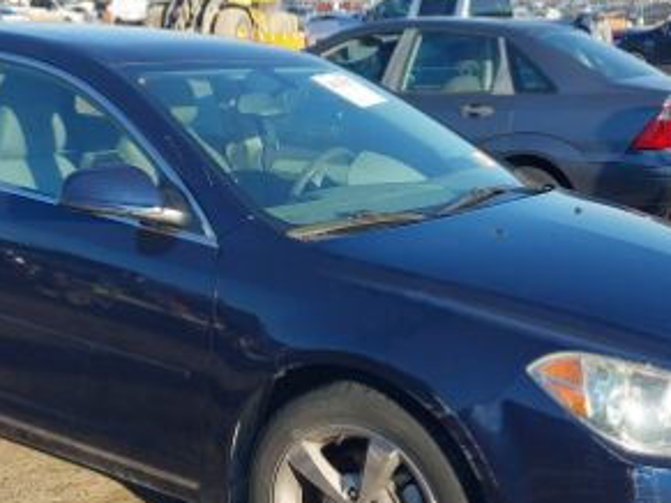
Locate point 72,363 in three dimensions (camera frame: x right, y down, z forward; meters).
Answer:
(-0.83, 0.35, 3.73)

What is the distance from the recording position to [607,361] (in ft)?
9.90

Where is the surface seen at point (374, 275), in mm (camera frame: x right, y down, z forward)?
(106, 67, 3287)

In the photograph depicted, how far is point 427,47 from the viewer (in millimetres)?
8687

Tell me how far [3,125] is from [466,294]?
1.80 m

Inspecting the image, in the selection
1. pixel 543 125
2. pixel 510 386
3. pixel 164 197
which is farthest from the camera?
pixel 543 125

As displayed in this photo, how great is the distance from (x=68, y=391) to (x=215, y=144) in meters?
0.91

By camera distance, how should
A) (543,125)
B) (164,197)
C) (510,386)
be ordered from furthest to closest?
1. (543,125)
2. (164,197)
3. (510,386)

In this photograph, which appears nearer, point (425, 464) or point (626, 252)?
point (425, 464)

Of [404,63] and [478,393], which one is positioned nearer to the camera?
[478,393]

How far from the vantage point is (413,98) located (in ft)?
28.0

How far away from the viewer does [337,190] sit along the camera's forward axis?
3.92 meters

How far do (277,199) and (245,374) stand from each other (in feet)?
1.95

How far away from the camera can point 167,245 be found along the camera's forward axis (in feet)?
11.6

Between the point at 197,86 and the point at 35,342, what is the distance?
3.32 ft

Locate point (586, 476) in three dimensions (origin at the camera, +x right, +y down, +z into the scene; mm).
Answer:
(614, 550, 2942)

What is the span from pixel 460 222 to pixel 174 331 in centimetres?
97

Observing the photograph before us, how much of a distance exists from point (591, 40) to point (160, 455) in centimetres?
592

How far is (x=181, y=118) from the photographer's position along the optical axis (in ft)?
12.5

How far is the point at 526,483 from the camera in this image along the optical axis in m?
2.99

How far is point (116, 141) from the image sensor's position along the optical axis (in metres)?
3.83

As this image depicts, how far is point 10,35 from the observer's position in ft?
13.8

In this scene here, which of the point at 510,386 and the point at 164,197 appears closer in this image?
the point at 510,386
